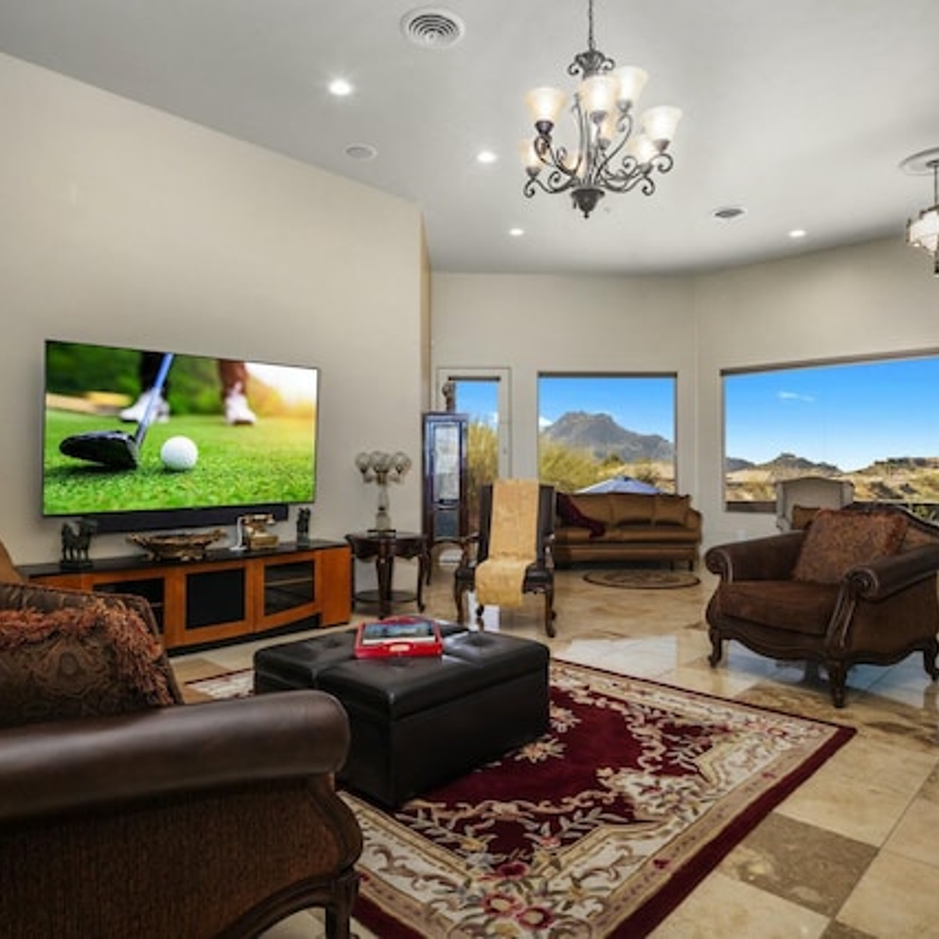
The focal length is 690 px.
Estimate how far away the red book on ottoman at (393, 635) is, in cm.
257.4
